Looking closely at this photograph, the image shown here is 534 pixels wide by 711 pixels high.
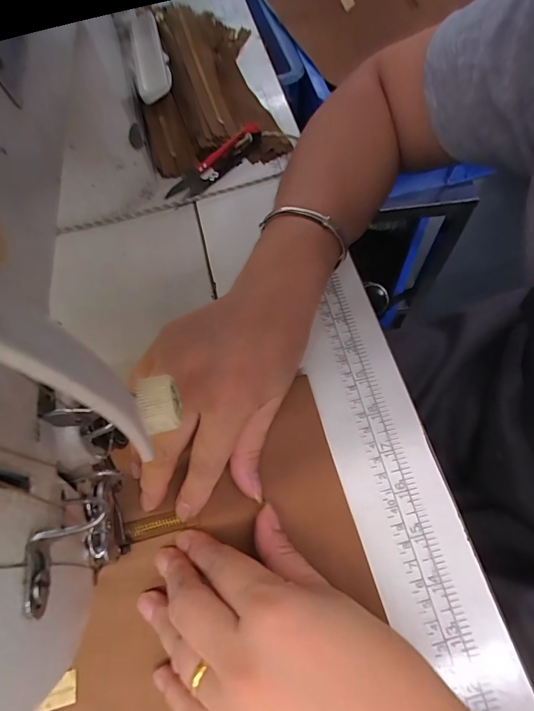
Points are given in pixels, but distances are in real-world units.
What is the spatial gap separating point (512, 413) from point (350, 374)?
217 mm

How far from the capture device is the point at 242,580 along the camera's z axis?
180 millimetres

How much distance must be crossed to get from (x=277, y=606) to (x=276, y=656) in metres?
0.017

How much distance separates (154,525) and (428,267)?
80.3 centimetres

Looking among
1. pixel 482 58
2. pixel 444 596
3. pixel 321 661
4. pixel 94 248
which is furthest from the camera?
pixel 94 248

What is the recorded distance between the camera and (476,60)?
24.5 cm

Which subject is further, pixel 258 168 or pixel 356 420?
pixel 258 168

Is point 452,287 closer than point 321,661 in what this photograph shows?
No

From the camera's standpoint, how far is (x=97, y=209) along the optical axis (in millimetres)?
334

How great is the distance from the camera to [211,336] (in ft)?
0.698

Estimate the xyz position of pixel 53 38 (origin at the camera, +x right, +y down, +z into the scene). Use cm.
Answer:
(-12.2, -18.1, 23.4)

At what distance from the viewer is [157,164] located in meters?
0.362

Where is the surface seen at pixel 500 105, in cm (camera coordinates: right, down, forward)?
(14.2, -15.2, 24.5)

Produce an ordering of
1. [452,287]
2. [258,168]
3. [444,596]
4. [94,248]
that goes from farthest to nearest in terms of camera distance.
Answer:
[452,287] → [258,168] → [94,248] → [444,596]

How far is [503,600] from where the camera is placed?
30.7 cm

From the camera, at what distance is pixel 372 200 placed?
295mm

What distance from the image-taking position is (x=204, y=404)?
20.4 centimetres

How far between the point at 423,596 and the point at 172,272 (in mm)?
282

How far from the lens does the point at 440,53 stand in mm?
263

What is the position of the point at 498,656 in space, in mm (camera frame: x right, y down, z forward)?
(121, 158, 205)

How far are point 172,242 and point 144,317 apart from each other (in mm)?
75

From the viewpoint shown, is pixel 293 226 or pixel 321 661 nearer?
pixel 321 661

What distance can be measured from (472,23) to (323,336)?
0.697 ft
